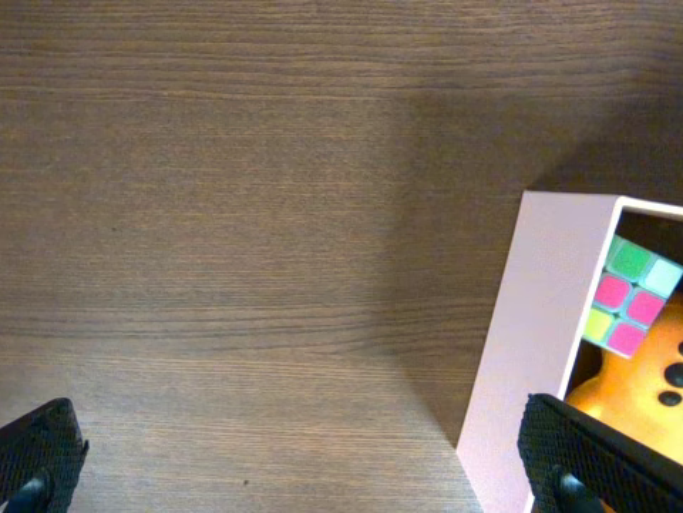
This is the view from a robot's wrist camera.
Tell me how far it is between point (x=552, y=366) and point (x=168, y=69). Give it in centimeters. 28.1 cm
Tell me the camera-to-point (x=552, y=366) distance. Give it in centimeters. 22.8 cm
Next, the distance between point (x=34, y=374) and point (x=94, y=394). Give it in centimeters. 4.7 cm
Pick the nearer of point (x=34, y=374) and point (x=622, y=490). Point (x=622, y=490)
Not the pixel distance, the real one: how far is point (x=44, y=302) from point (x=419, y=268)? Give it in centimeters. 26.4 cm
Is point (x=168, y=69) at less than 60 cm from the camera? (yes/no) Yes
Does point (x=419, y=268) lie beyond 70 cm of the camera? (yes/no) No
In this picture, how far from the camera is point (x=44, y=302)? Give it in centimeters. 31.2 cm
